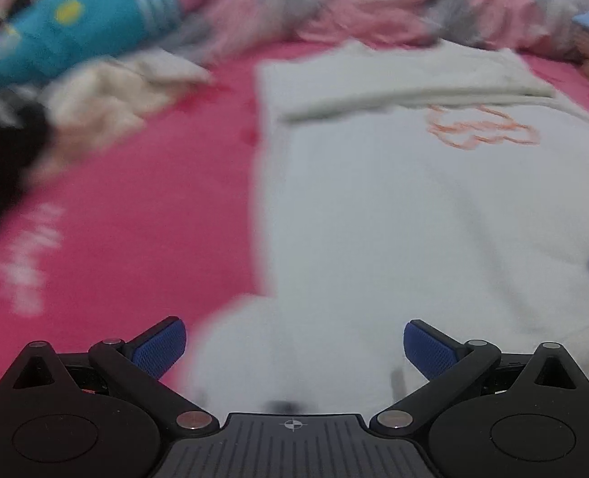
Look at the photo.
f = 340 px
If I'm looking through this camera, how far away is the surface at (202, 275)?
approximately 23.9 centimetres
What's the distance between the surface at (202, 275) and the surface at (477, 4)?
approximately 68.2 centimetres
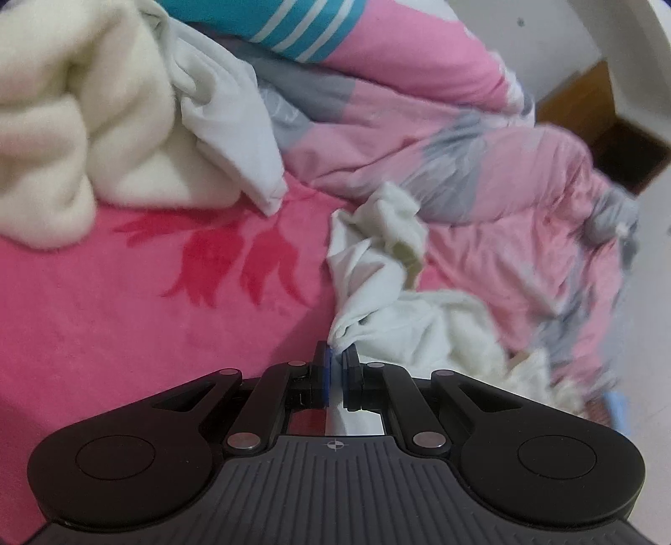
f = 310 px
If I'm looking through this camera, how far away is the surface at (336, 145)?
approximately 30.3 centimetres
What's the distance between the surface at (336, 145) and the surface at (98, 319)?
approximately 26.8 centimetres
